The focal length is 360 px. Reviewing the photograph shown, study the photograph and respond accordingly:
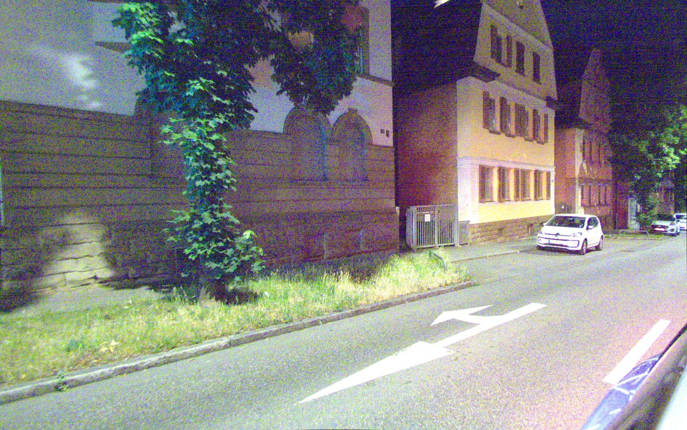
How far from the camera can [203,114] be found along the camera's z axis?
484 cm

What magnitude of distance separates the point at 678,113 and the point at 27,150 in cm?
3020

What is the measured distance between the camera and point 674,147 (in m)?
21.2

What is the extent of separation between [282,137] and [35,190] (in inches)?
190

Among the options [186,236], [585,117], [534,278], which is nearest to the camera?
[186,236]

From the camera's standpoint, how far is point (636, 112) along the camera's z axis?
2215 centimetres

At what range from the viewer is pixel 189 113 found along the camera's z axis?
15.9ft

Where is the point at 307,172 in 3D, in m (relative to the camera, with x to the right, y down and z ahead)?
(-0.84, -0.99, 9.45)

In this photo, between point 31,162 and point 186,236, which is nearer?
point 186,236

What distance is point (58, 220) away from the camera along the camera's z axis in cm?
597

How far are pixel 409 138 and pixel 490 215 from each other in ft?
16.2

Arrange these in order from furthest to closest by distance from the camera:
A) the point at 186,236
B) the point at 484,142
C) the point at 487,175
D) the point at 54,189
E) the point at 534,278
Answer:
the point at 487,175
the point at 484,142
the point at 534,278
the point at 54,189
the point at 186,236

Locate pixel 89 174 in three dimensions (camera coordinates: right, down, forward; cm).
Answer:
(-439, -62, 625)

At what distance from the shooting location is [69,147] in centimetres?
604

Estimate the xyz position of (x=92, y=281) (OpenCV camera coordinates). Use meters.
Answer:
(-4.37, 1.21, 6.29)

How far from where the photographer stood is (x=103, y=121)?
6.36 metres

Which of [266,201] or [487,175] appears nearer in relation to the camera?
[266,201]

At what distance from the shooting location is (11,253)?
219 inches

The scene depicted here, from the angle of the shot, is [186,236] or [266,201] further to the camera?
[266,201]

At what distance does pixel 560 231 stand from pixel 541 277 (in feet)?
21.3

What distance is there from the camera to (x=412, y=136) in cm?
1682

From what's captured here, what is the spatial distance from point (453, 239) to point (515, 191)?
5.57 metres

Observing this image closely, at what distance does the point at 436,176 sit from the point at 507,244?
403 cm
